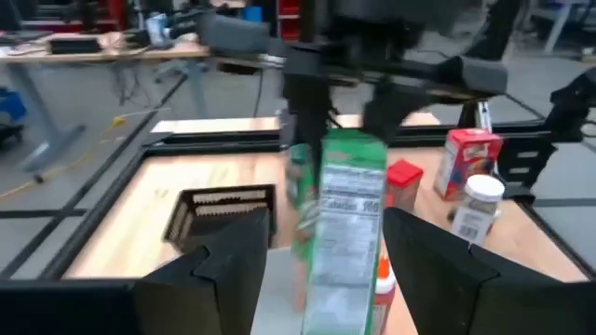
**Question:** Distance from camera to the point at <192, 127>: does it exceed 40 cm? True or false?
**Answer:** true

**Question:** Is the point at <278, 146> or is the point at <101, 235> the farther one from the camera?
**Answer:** The point at <278, 146>, it's more distant.

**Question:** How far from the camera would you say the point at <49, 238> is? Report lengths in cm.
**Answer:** About 159.7 cm from the camera.

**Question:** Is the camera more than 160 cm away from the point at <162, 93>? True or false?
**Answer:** true

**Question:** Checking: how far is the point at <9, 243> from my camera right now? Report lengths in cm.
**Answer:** 157.8 cm.

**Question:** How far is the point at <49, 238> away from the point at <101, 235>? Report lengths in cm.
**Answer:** Approximately 153.4 cm.

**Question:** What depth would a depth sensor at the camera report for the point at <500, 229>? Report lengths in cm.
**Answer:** It's about 48.1 cm away.

